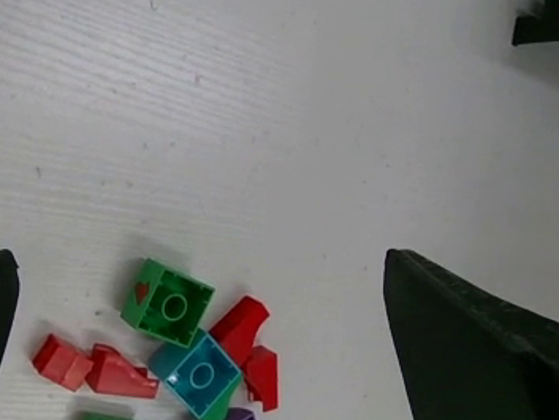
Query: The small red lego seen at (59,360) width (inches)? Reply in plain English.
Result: Edge to edge, the small red lego seen at (59,360) spans 0.9 in.
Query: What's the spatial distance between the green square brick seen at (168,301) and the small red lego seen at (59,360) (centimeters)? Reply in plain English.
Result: The green square brick seen at (168,301) and the small red lego seen at (59,360) are 5.7 cm apart.
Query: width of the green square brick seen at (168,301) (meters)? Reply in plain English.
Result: The real width of the green square brick seen at (168,301) is roughly 0.037 m.
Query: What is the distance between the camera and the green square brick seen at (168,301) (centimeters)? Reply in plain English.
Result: Relative to the camera, the green square brick seen at (168,301) sits at a depth of 30.0 cm.
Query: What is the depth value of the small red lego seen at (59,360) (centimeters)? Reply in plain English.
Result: Measured from the camera, the small red lego seen at (59,360) is 27.4 cm away.
